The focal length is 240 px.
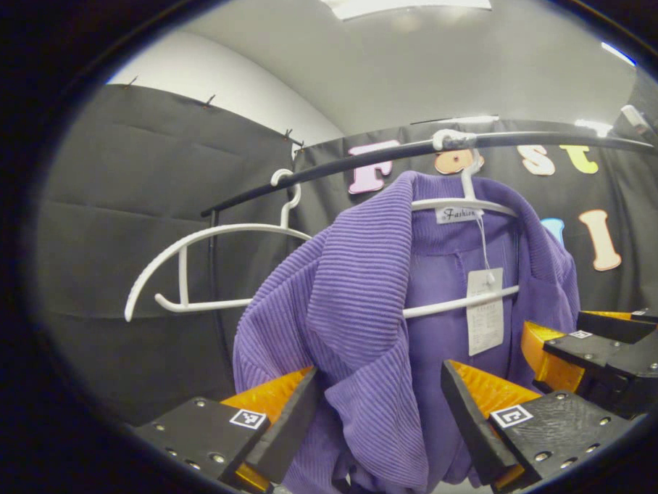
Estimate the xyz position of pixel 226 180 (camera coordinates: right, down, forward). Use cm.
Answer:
(-52.7, -36.9, 104.2)

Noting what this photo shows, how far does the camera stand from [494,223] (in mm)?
158

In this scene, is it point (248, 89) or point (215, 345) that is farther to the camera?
point (248, 89)

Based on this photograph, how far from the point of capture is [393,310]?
99mm

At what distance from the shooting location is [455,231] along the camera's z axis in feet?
0.527

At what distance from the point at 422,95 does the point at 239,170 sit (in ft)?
7.415

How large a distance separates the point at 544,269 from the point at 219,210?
51.7 centimetres

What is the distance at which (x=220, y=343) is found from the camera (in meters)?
0.419

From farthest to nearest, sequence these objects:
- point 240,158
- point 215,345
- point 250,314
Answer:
point 240,158
point 215,345
point 250,314

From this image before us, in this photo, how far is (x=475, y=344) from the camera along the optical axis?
0.445 feet

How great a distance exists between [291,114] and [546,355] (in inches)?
99.79

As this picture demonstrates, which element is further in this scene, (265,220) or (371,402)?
(265,220)

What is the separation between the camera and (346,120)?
8.923 feet

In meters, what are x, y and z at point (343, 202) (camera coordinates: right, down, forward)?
(0.071, -0.254, 1.155)

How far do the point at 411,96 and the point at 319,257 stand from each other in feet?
9.450

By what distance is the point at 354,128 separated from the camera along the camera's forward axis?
9.491 feet

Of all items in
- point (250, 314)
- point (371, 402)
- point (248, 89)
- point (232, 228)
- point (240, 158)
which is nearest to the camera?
point (371, 402)

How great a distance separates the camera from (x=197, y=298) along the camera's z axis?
81.6 centimetres

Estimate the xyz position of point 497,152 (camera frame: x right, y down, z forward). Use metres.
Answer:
(0.750, -0.511, 0.776)

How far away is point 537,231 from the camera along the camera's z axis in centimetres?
13.4

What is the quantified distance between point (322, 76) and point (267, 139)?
1453 mm

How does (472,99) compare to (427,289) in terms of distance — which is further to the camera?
(472,99)

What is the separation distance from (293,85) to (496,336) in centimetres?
295.8
